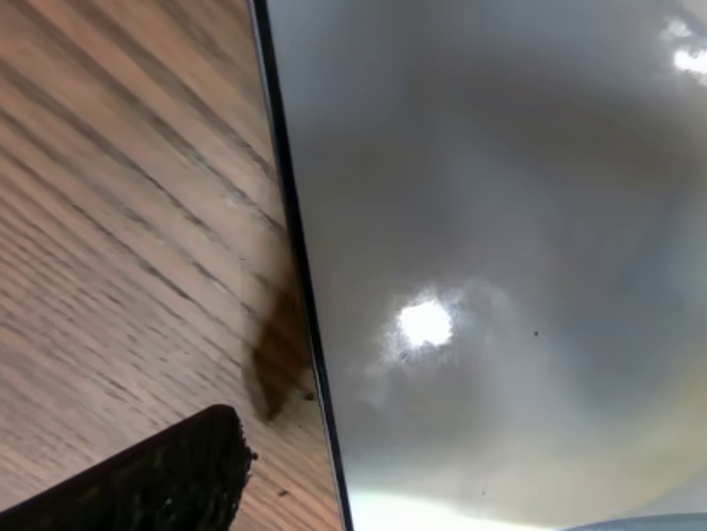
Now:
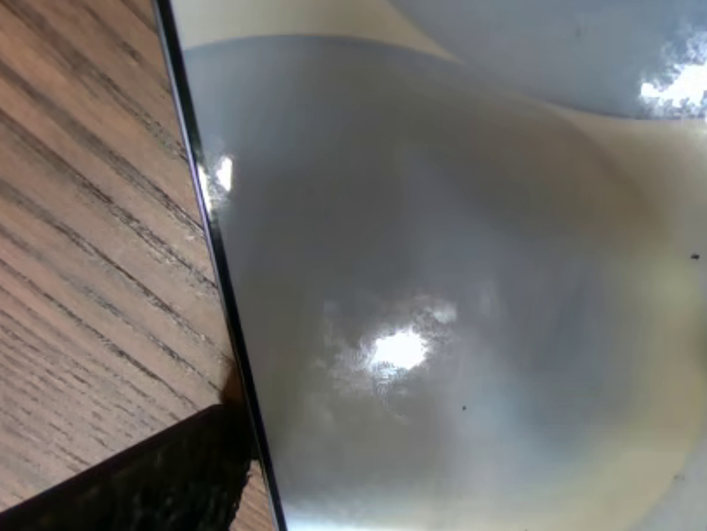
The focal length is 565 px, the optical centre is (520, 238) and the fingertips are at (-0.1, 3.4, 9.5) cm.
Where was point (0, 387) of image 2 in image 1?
[38, 309]
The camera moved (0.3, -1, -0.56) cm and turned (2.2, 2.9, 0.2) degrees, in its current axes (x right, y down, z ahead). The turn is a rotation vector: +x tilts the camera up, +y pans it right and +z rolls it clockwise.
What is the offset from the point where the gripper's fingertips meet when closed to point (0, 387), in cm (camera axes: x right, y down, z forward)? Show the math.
Match in image 1: (38, 309)
Lens distortion: small
Corrected for the turn = (38, 309) rotated by (-2.2, -2.9, -0.2) degrees = (-16, 337)
Disparity in y = 337 − 387 = -50 px
Pixels from centre = 337 − 238 = 99 px
Depth = (focal length × move down − pixels from centre × move ahead) / disparity = (565 × (-1) − 99 × (-0.56)) / (-50) = (-565 − (-55.44)) / (-50) = -509.56 / (-50) = 10.2 cm
Right of the camera = (x − centre x) × depth / focal length = (0 − 520) × 10.2 / 565 = -9.4 cm
Down from the camera = (y − centre y) × depth / focal length = (387 − 238) × 10.2 / 565 = 2.7 cm
From the fingertips = (right, down, depth) − fingertips = (-9.4, 2.7, 10.2) − (-0.1, 3.4, 9.5) = (-9.3, -0.7, 0.7) cm
Is that point where the fingertips would close? no
